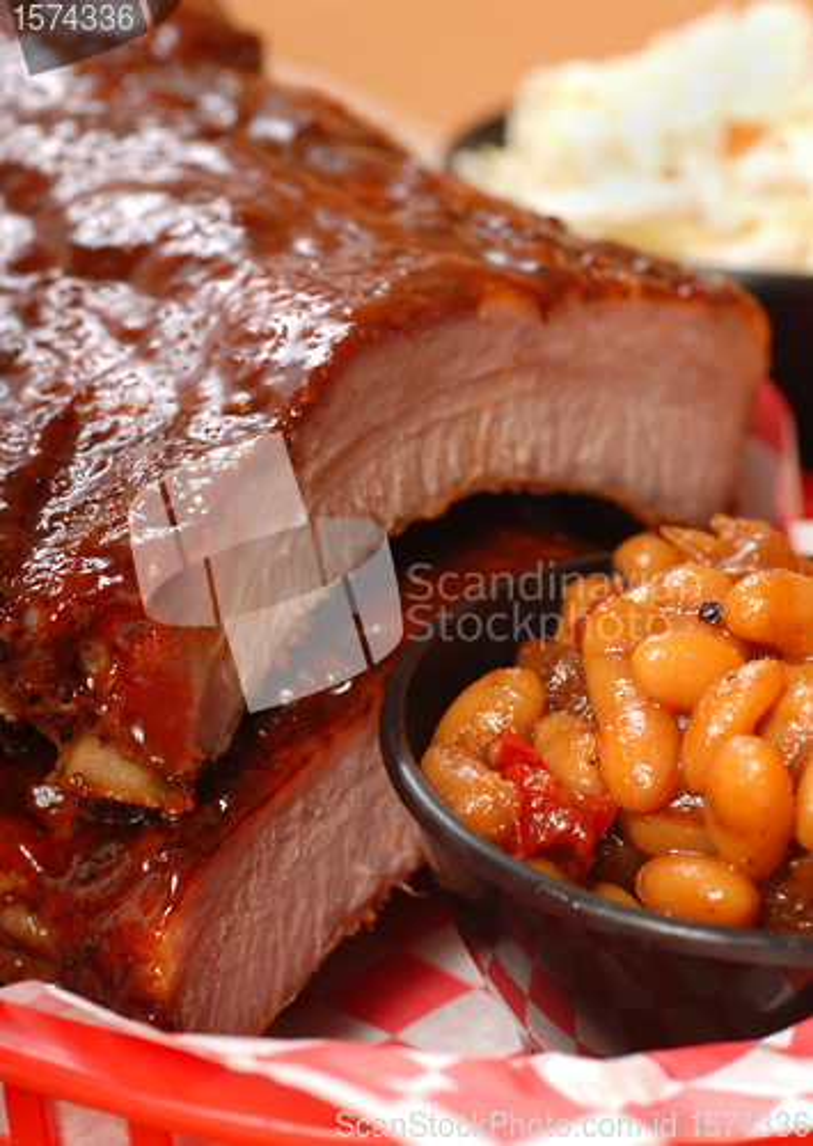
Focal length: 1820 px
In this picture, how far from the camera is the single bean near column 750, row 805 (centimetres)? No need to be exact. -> ~15 cm
